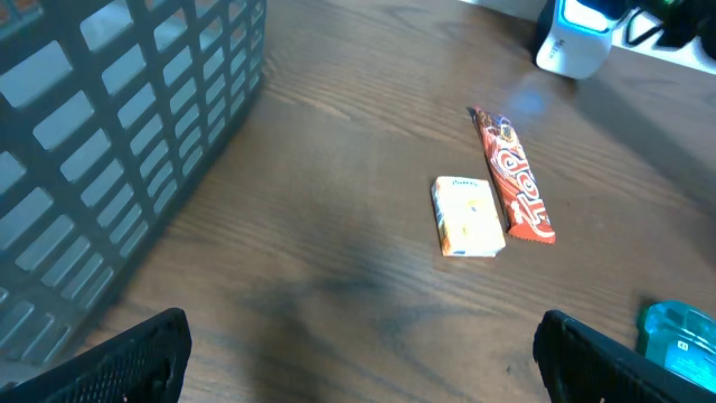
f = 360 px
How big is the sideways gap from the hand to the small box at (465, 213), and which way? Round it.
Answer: Right 10 centimetres.
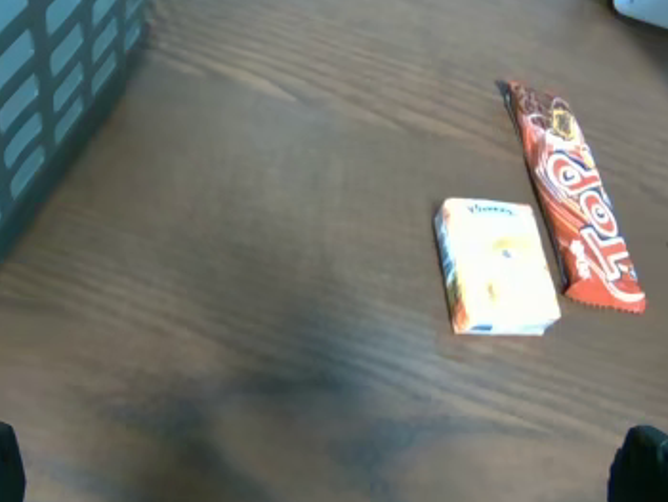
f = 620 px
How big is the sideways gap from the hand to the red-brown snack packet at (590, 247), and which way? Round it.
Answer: Right 16 centimetres.
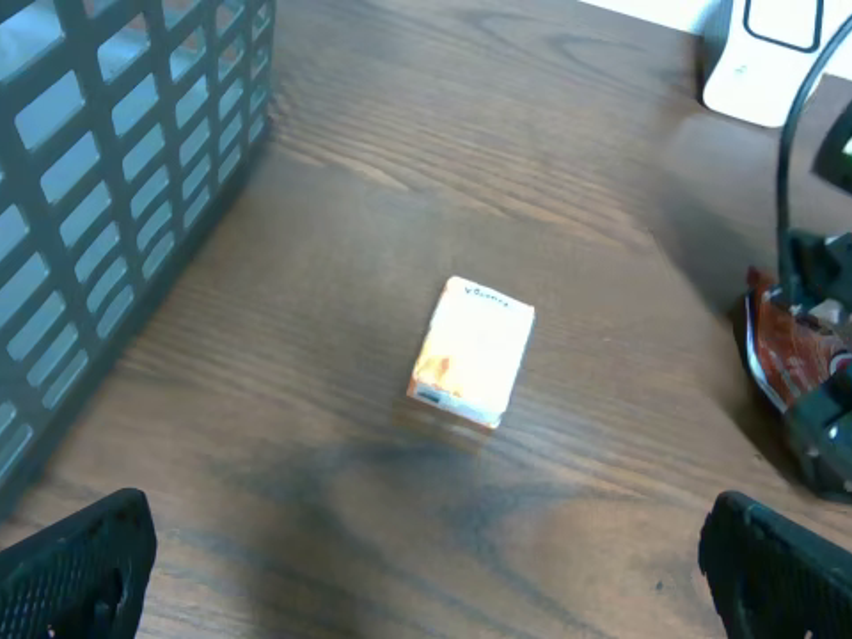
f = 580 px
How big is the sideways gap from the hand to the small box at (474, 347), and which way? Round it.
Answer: Right 3 centimetres.
